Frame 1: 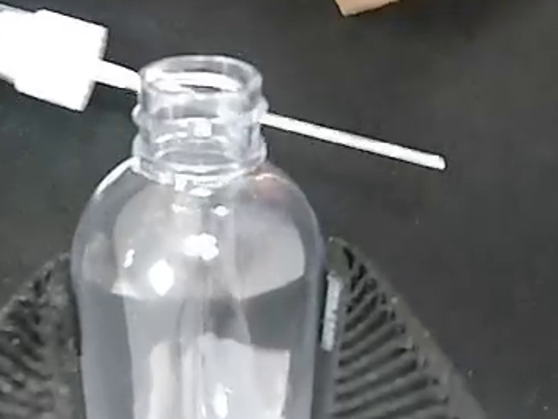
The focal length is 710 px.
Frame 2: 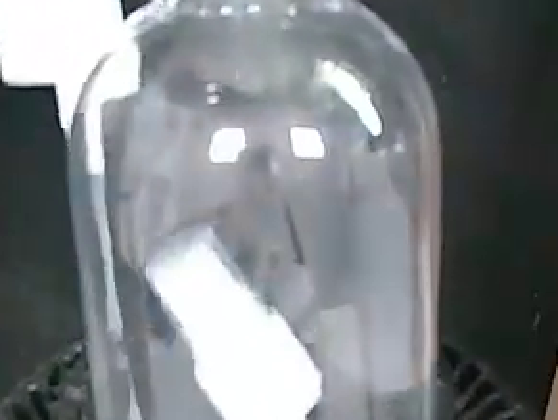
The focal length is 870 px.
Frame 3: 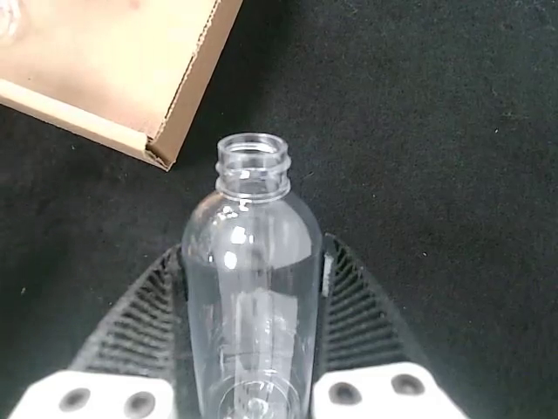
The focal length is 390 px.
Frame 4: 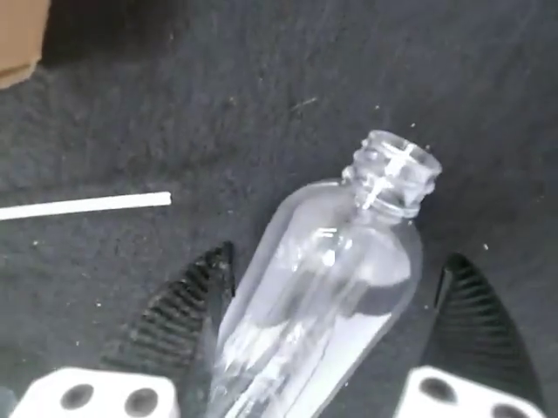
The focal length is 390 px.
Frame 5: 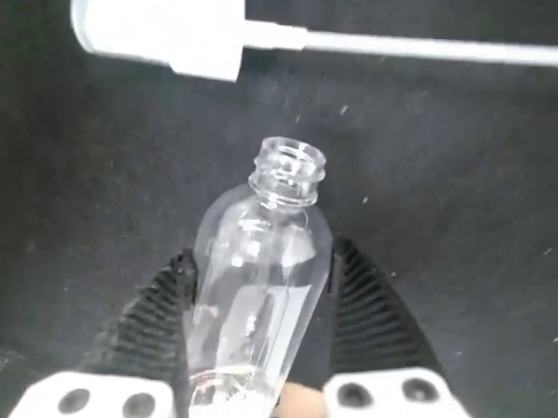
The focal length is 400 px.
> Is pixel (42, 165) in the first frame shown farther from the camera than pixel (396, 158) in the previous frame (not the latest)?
Yes.
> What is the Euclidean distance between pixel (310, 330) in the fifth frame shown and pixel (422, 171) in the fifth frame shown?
Approximately 7.7 centimetres.
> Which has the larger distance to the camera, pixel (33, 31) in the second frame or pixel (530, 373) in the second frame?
Pixel (530, 373) in the second frame.
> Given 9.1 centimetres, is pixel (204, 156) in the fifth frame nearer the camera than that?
No.
